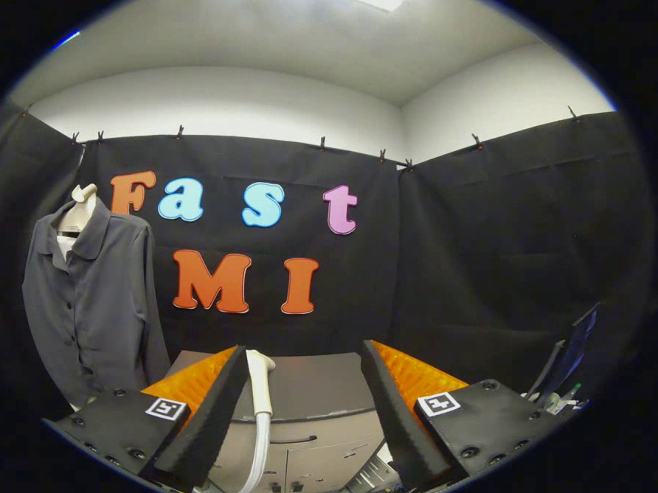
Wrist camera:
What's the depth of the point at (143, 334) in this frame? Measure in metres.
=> 0.416m
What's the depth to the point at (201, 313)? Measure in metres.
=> 1.061m
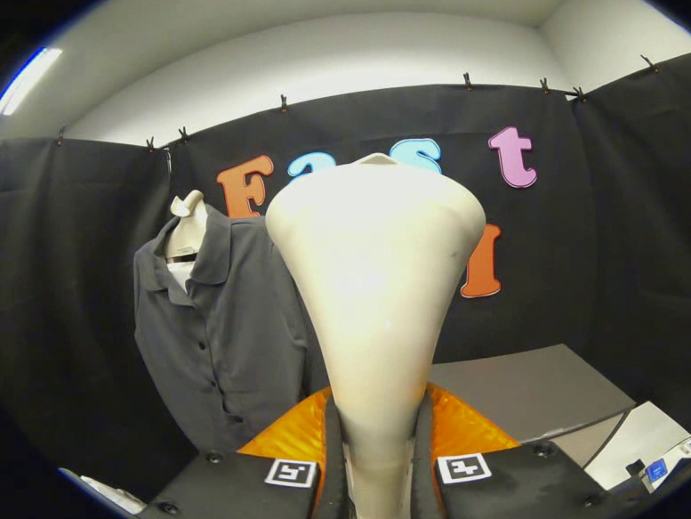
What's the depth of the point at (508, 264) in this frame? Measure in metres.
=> 1.017m
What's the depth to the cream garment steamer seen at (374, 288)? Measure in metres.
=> 0.105m
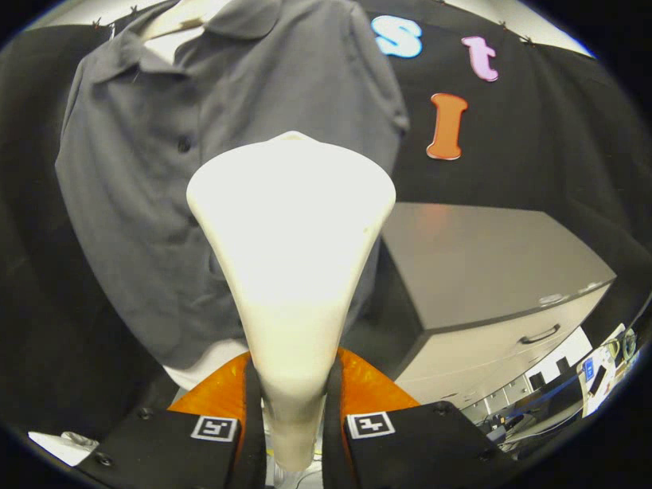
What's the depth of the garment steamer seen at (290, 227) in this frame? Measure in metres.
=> 0.094m
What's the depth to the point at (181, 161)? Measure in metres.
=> 0.237m
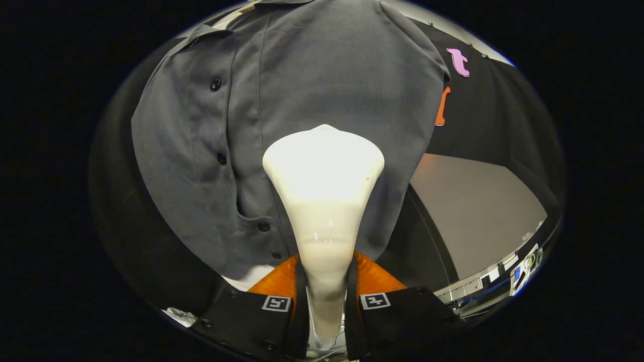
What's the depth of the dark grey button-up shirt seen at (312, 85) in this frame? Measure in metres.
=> 0.129m
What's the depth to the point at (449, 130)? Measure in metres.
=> 0.773m
